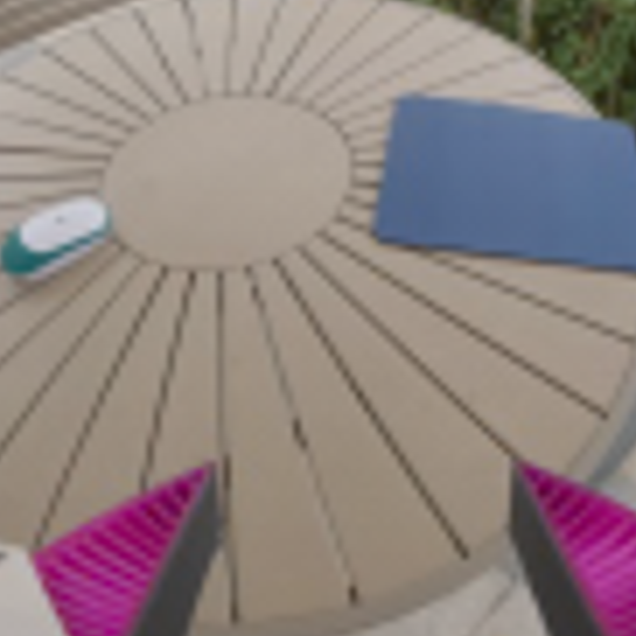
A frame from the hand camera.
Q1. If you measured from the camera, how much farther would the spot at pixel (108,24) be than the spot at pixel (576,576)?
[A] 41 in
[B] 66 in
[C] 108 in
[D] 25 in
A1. [D]

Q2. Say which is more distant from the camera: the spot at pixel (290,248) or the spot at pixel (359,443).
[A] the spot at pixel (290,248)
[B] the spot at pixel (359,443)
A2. [A]

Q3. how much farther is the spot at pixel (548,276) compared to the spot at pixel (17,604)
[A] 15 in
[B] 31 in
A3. [A]

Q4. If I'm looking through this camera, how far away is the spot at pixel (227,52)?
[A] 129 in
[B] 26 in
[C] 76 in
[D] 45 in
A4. [B]

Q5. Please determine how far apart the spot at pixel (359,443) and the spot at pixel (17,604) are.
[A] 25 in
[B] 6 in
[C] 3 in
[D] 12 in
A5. [D]

